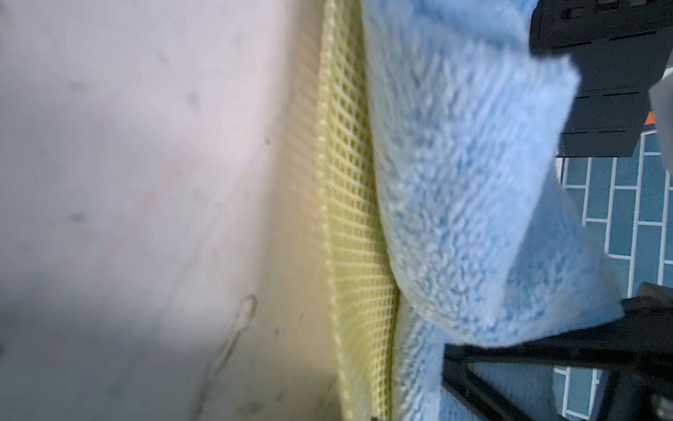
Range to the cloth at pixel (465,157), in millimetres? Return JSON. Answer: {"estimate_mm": 61}
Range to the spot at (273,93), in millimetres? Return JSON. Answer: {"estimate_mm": 65}
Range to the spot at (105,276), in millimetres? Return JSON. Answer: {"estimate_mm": 48}
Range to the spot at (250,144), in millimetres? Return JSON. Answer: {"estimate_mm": 63}
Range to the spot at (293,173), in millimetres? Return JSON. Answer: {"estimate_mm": 71}
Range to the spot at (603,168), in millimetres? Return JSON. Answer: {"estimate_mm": 662}
